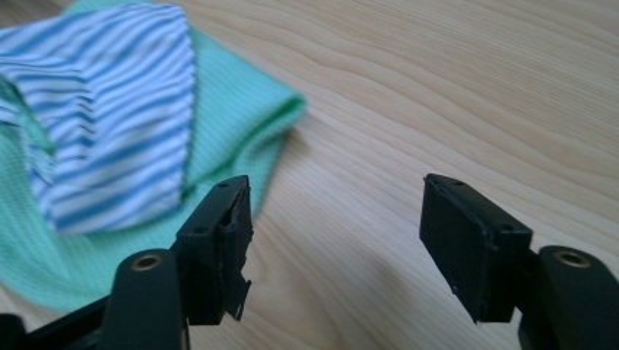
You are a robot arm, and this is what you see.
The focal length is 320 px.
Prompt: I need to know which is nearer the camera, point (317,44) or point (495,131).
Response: point (495,131)

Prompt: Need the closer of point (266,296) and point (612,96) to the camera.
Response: point (266,296)

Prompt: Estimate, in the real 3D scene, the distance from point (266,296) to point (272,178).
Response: 51 millimetres

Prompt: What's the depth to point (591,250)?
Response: 123 millimetres

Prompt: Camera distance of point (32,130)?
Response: 134 millimetres

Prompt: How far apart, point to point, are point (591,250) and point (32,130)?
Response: 233 millimetres

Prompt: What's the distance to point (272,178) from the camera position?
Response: 145 millimetres

